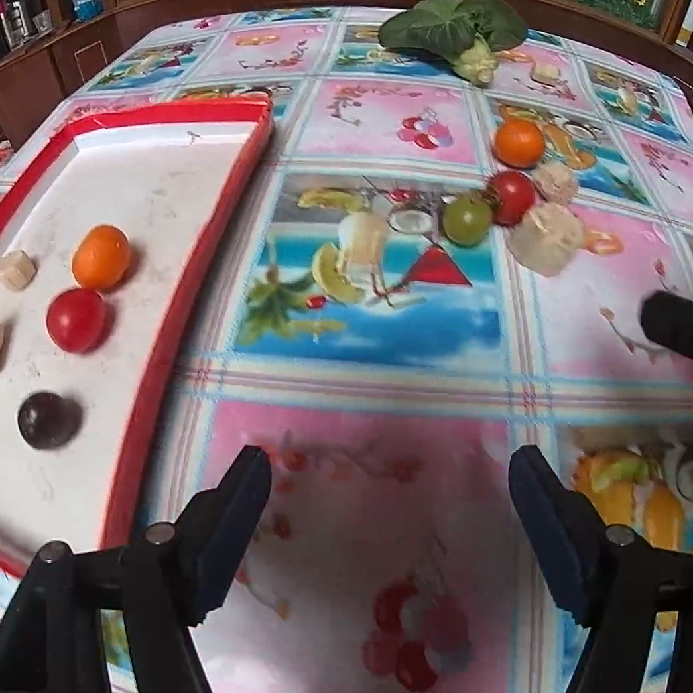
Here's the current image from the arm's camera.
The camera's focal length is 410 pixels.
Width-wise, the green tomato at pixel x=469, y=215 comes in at 2.6 cm.
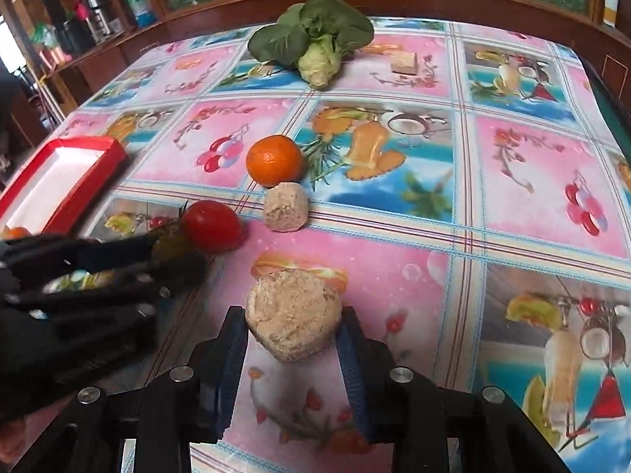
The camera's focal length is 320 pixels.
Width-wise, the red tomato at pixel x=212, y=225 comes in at 3.5 cm.
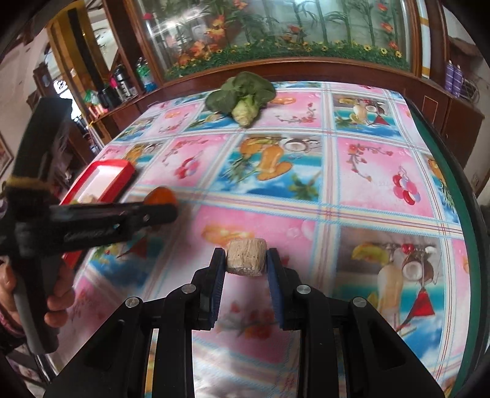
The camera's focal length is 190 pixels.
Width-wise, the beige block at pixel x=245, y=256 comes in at 2.4 cm.
